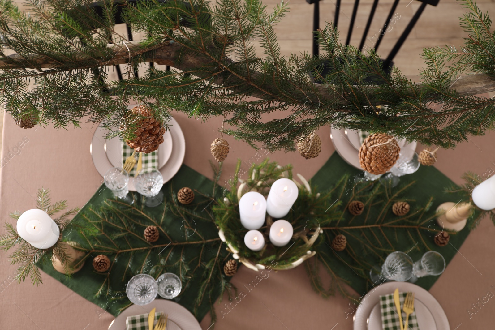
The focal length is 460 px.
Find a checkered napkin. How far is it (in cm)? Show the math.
Location: (145, 160)
Endpoints: (122, 154), (157, 163)
Apparent size = sqrt((157 - 122)**2 + (163 - 154)**2) = 36 px
True size ~ 10.9 cm
Distance = focal length * true size / apparent size = 460 * 10.9 / 36 = 139.3 cm
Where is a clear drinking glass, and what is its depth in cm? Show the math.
Location: (393, 268)
Endpoints: (370, 276), (412, 262)
Apparent size = sqrt((412 - 370)**2 + (276 - 262)**2) = 44 px
True size ~ 12.7 cm
Distance = focal length * true size / apparent size = 460 * 12.7 / 44 = 132.8 cm
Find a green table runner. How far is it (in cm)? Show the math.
Location: (209, 230)
Endpoints: (43, 268), (456, 200)
Apparent size = sqrt((456 - 43)**2 + (268 - 200)**2) = 419 px
True size ~ 122.7 cm
Distance = focal length * true size / apparent size = 460 * 122.7 / 419 = 134.7 cm
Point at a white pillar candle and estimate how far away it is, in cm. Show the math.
Location: (38, 228)
Endpoints: (20, 216), (56, 242)
Apparent size = sqrt((56 - 20)**2 + (242 - 216)**2) = 44 px
True size ~ 10.9 cm
Distance = focal length * true size / apparent size = 460 * 10.9 / 44 = 114.0 cm
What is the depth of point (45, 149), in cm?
141.3
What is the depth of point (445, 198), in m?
1.424
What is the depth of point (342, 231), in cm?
137.8
